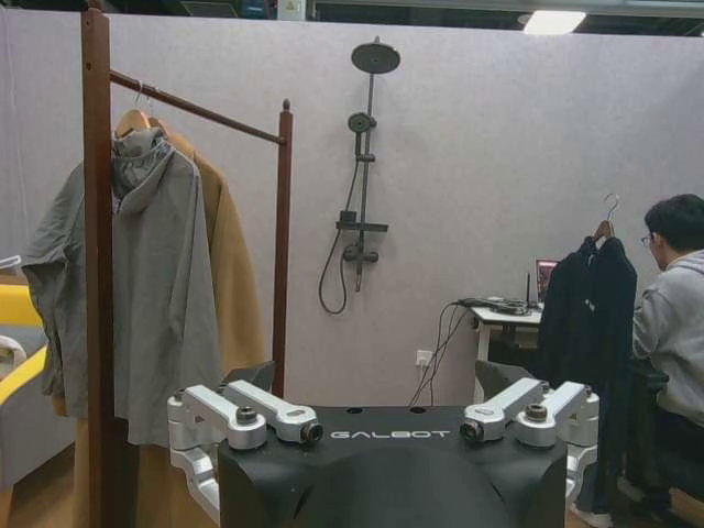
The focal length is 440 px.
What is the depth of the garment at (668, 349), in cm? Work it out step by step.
Physical span ~ 45.9 cm
Opposite edges: (668, 265), (668, 411)
Span in pixels = 411 - 265 = 146 px
Distance from the camera = focal length * physical span / span in pixels = 440 * 45.9 / 146 = 138.3 cm
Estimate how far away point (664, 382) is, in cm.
129.6
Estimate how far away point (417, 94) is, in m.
2.286
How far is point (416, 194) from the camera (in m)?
2.339
